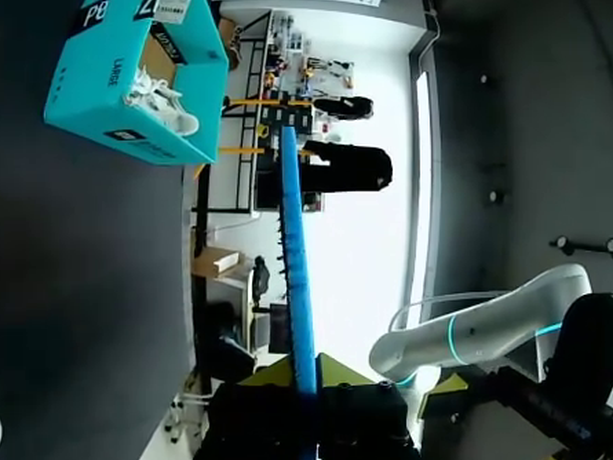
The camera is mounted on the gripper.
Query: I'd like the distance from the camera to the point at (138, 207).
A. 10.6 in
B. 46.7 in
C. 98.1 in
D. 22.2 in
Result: D. 22.2 in
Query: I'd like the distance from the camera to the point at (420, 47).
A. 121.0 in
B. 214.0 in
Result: A. 121.0 in
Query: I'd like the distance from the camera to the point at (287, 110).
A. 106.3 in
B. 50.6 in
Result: A. 106.3 in
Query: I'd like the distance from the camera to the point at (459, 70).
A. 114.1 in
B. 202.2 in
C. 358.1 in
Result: A. 114.1 in
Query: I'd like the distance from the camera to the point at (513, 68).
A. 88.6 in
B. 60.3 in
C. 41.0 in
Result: A. 88.6 in
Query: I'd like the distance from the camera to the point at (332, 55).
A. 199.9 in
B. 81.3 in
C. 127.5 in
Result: C. 127.5 in
